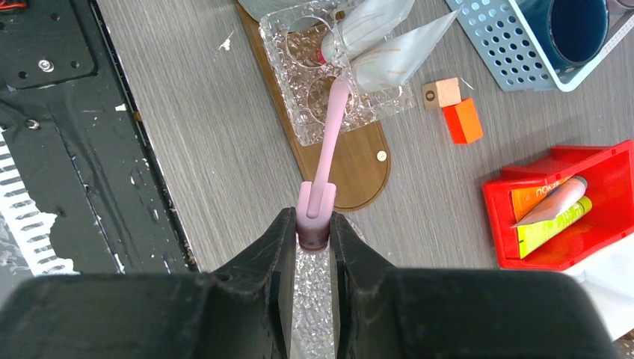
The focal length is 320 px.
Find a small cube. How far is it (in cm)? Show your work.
Pixel: (441, 91)
Edge pixels: (438, 80), (444, 107)
Span in pixels = sqrt((444 - 438)**2 + (107 - 80)**2) = 28 px
Actual span ~ 3.0 cm
Depth = focal length * actual span / span in pixels = 320 * 3.0 / 28 = 34.3 cm
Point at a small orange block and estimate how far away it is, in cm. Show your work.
Pixel: (460, 114)
Edge pixels: (457, 104), (470, 143)
Span in pixels = sqrt((470 - 457)**2 + (143 - 104)**2) = 41 px
Actual span ~ 4.9 cm
Depth = focal length * actual span / span in pixels = 320 * 4.9 / 41 = 38.2 cm
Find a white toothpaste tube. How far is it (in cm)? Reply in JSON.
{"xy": [383, 67], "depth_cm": 20.4}
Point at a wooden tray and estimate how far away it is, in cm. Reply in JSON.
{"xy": [359, 173], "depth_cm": 35.4}
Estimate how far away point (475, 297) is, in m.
0.033
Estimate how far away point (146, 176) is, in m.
0.318
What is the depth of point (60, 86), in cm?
28.7
